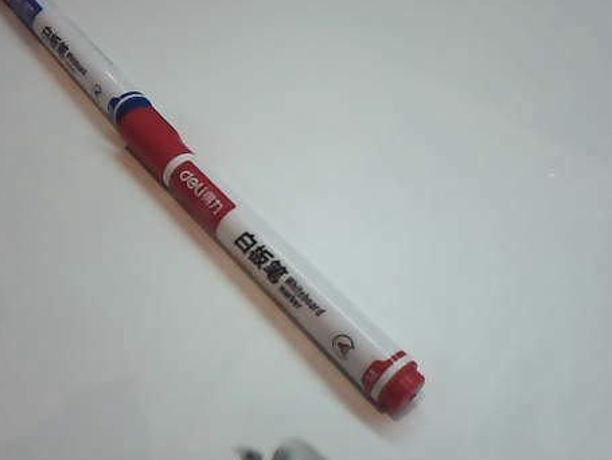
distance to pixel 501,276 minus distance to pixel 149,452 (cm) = 4.4
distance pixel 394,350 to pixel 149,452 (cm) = 7.0
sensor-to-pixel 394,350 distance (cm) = 16.8
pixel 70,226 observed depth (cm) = 20.9
